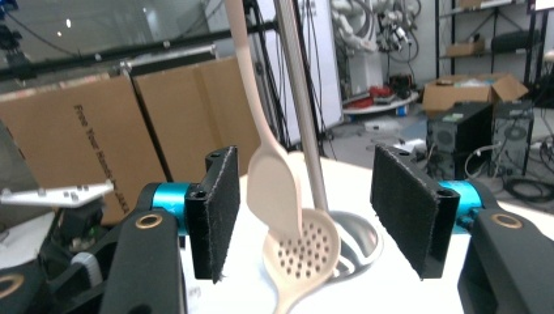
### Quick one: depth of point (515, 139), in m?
1.367 metres from the camera.

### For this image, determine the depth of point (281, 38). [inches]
That's 12.0 inches.

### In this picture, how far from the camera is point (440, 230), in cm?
Approximately 7.0 centimetres.

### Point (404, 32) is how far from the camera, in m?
It's 2.721 metres away.

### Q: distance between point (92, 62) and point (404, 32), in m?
Roughly 2.692 metres in a straight line.

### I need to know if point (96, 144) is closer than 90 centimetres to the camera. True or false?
false

